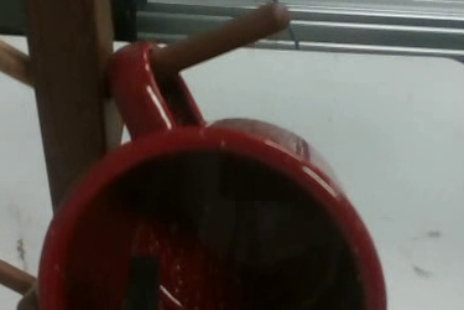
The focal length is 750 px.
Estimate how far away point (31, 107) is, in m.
0.667
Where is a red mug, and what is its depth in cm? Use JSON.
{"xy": [274, 287], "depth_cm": 25.9}
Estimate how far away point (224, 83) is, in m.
0.700
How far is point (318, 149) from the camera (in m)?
0.632
